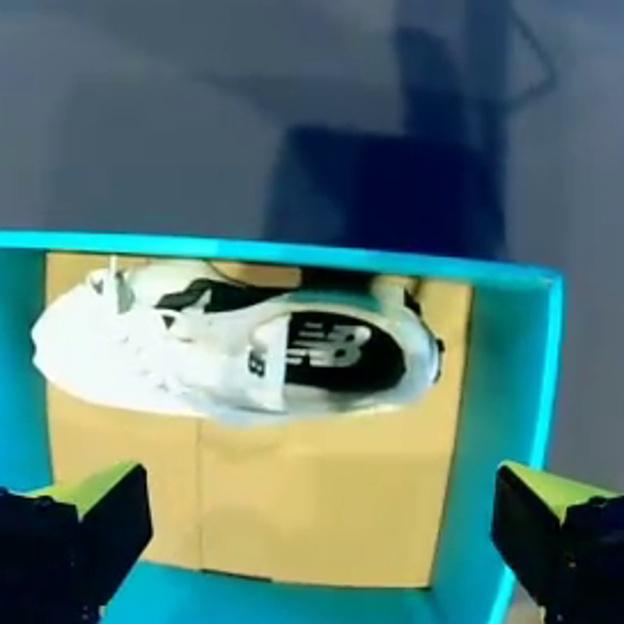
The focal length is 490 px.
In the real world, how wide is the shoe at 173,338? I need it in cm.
I'd estimate 8.5 centimetres.
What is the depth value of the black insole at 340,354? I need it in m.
Depth: 0.328 metres.
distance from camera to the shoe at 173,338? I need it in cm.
The depth is 28.3 centimetres.
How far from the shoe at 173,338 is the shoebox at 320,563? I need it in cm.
Straight line: 24.8 centimetres.
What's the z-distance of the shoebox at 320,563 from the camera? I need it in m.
Depth: 0.379 metres.
